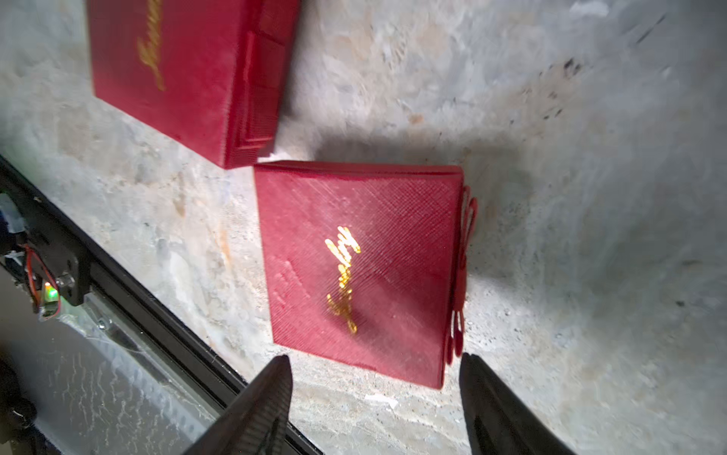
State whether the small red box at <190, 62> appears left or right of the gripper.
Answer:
left
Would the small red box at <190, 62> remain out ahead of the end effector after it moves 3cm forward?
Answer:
Yes.
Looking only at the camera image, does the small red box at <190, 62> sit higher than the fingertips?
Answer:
Yes.
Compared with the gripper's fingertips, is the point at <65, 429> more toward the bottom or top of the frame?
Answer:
Bottom.
